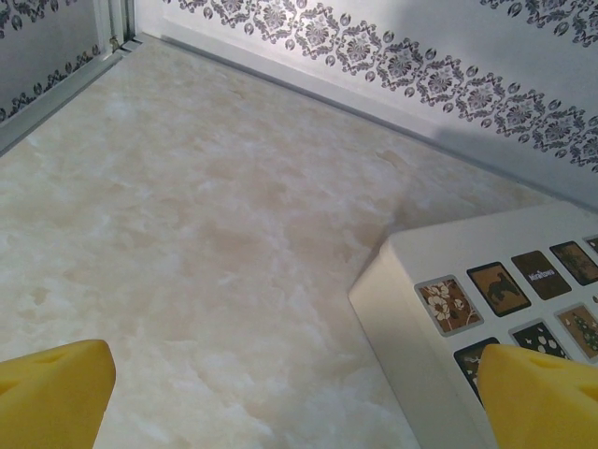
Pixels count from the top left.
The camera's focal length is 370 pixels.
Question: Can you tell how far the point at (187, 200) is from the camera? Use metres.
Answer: Roughly 0.352 m

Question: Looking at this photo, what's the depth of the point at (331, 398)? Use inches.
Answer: Roughly 10.8 in

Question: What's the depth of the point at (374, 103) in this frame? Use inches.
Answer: Roughly 21.1 in

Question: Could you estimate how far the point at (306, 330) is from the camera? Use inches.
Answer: Roughly 11.9 in

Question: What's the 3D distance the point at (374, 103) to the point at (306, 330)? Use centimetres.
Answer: Roughly 37.0 cm

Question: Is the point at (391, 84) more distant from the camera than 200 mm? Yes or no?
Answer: Yes

